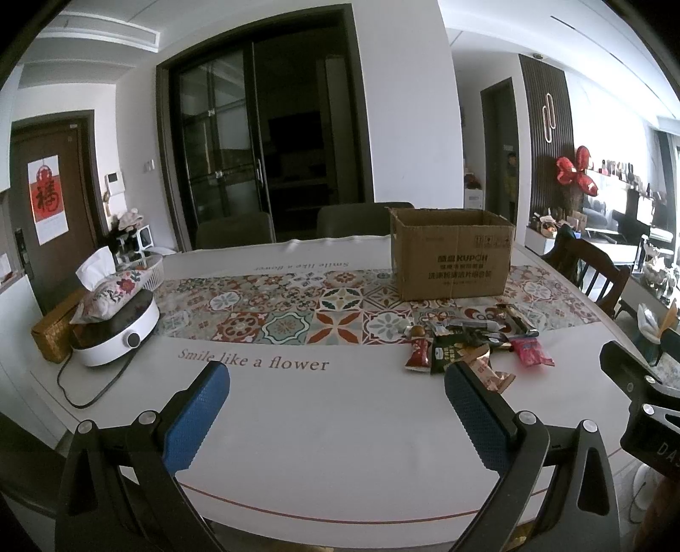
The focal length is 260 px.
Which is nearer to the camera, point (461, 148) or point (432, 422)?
point (432, 422)

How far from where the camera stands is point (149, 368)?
37.1 cm

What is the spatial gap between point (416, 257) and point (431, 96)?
1484mm

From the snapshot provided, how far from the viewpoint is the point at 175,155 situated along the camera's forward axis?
1.613 meters

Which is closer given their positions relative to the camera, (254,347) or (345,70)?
(254,347)

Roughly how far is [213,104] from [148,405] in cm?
207.0

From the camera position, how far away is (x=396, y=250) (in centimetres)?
49.4

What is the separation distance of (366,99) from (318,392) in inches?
65.00

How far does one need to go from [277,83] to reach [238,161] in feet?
2.187

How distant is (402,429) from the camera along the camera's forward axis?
25.8 cm

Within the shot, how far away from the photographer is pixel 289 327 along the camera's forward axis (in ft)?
1.513

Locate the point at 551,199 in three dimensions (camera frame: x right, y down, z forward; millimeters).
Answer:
(2407, -994, 2068)

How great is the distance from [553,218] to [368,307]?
2841 mm

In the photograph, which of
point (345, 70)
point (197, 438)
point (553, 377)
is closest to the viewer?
point (197, 438)

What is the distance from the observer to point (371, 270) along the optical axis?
0.648m

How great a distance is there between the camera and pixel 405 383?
1.051 ft

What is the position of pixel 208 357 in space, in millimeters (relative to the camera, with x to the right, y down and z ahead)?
(-218, 118, 397)

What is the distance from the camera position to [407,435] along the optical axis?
250mm

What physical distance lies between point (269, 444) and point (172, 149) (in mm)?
2217

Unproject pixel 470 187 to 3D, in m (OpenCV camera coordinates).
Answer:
(2.032, -1.532, 3.405)

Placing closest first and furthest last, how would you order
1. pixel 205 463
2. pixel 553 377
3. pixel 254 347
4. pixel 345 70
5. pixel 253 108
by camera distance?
pixel 205 463 < pixel 553 377 < pixel 254 347 < pixel 345 70 < pixel 253 108

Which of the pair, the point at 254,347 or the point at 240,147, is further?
the point at 240,147

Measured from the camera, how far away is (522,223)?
2.398 meters
